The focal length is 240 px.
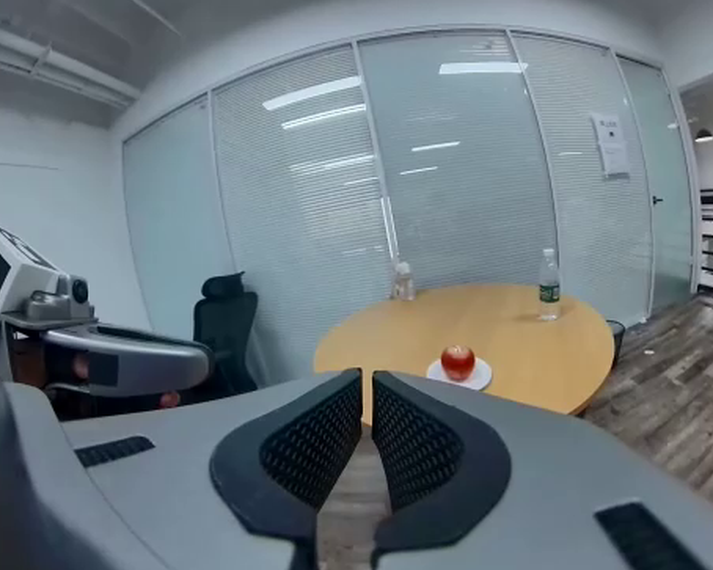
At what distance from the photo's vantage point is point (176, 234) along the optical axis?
1.497m

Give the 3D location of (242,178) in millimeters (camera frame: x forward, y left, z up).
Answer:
(1349, 739, 665)

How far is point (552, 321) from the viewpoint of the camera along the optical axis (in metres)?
0.622

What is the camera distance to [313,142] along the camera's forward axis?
49.21 inches

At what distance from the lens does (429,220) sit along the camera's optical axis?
1.290 m

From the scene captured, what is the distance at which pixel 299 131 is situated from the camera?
1242 millimetres

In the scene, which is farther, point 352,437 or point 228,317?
point 228,317

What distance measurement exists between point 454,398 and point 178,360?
15.3 centimetres

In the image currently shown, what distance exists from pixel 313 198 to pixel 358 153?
0.380 meters

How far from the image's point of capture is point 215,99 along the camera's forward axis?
48.72 inches

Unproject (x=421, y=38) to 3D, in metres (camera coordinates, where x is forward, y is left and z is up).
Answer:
(1.010, -0.407, 1.564)

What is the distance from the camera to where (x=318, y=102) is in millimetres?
1186

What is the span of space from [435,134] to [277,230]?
111.8cm

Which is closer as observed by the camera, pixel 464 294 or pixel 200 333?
pixel 464 294

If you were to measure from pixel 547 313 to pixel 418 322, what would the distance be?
445mm

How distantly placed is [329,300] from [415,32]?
1850mm

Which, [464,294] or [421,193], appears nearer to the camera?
[464,294]

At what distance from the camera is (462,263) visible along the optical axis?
132.1 cm

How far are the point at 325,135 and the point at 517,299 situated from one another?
1323 mm

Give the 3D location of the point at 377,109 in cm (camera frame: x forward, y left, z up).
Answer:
(116.4, -11.7, 102.8)

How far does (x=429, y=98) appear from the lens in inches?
43.80
